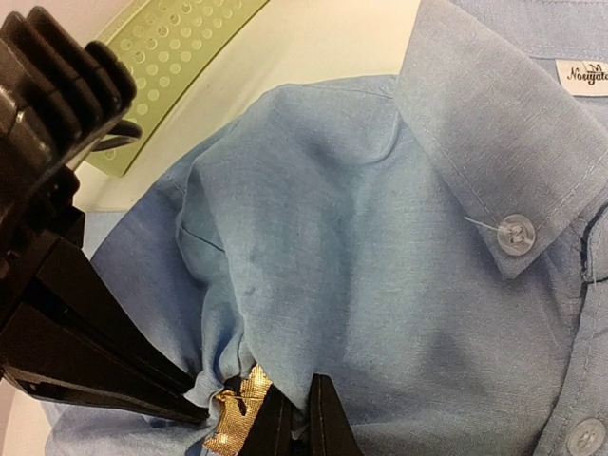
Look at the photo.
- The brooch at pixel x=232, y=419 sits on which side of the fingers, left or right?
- The answer is left.
